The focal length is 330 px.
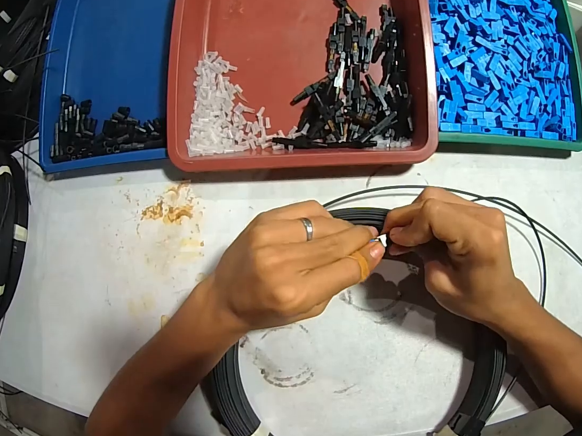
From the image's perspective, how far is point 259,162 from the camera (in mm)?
319

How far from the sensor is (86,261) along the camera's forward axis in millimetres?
337

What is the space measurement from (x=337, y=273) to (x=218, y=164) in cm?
18.3

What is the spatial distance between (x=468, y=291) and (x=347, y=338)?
13.2 centimetres

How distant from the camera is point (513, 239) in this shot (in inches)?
11.47

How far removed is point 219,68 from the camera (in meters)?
0.336

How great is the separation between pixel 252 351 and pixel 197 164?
188mm

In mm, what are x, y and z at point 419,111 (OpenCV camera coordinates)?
(126, -107, 299)

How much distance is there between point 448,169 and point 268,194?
0.195m

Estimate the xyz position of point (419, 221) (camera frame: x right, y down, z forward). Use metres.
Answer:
(0.082, 0.002, 0.200)

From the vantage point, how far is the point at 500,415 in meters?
0.241

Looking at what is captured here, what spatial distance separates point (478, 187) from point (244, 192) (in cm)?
25.1

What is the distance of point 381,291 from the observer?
0.976ft

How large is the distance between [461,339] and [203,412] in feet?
0.871

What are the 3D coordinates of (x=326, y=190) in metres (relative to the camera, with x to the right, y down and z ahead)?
(0.035, -0.028, 0.330)

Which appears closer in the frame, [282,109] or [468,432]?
[468,432]

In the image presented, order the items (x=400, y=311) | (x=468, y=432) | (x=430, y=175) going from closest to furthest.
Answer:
(x=468, y=432), (x=400, y=311), (x=430, y=175)

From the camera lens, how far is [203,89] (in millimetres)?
333

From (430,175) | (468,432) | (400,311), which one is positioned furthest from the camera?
(430,175)

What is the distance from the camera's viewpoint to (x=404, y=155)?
0.299 m

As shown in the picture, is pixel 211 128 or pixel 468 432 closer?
pixel 468 432

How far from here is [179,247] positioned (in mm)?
329

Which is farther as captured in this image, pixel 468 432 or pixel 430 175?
pixel 430 175
